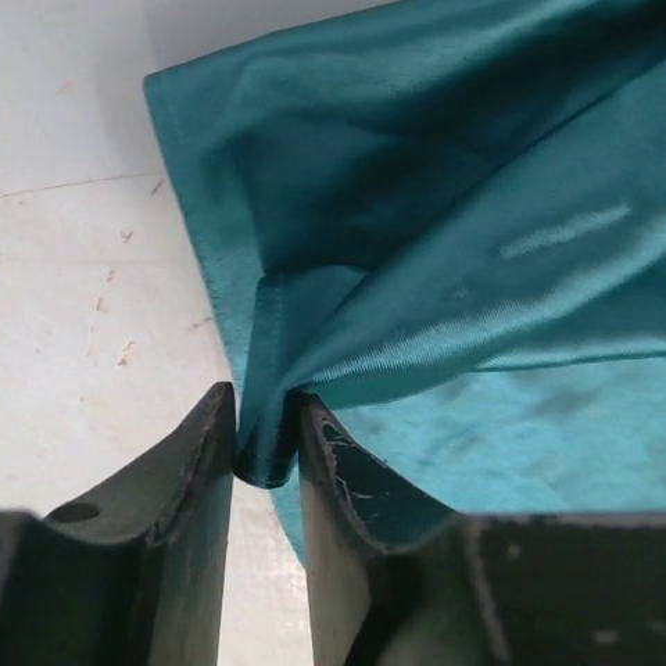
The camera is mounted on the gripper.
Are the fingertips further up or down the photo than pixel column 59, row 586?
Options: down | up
up
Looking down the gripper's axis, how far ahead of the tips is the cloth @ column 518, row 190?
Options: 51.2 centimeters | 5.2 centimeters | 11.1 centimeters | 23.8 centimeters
5.2 centimeters
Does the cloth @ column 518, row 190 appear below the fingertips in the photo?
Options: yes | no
no
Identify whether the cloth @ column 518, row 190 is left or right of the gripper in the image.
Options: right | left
right
